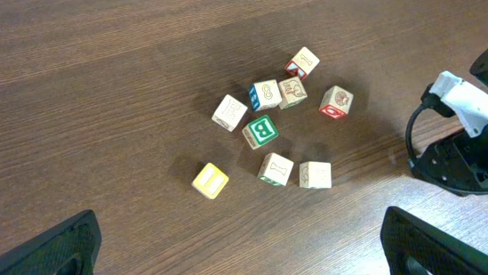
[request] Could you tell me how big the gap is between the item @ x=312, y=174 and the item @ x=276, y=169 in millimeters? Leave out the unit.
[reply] 18
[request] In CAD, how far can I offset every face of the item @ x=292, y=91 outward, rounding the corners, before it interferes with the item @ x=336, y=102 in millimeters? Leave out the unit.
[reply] 33
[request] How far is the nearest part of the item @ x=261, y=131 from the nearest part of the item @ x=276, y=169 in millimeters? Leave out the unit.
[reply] 12
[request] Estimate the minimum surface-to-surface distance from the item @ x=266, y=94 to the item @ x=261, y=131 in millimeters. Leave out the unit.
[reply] 12
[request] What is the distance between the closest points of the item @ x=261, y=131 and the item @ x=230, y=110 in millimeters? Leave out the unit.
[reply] 11
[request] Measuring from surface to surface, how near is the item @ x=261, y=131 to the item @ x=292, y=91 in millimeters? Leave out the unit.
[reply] 33
